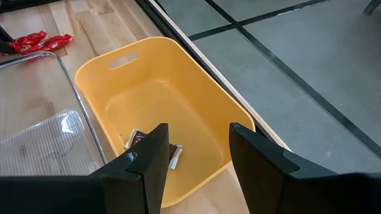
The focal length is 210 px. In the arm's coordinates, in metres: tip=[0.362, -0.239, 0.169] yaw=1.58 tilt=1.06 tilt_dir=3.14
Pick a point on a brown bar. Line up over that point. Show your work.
Brown bar: at (173, 152)
Spot straight below the gripper: (192, 191)
Error right in the image ~ -0.020 m
Error up in the image ~ 0.063 m
Image right, in the arm's axes = (cos(yaw), sin(yaw)) = (cos(1.58), sin(1.58)) = (-0.009, 1.000)
Image up, in the arm's axes = (-sin(yaw), cos(yaw)) = (-1.000, -0.009)
Move = error right * image right + error up * image up = -0.020 * (-0.009, 1.000) + 0.063 * (-1.000, -0.009) = (-0.063, -0.021) m
New position = tip + move = (0.362, -0.239) + (-0.063, -0.021) = (0.299, -0.260) m
Length of the move = sqrt((-0.063)**2 + (-0.021)**2) = 0.066 m
Lined up already (within 0.02 m)? 0.066 >= 0.02, so no
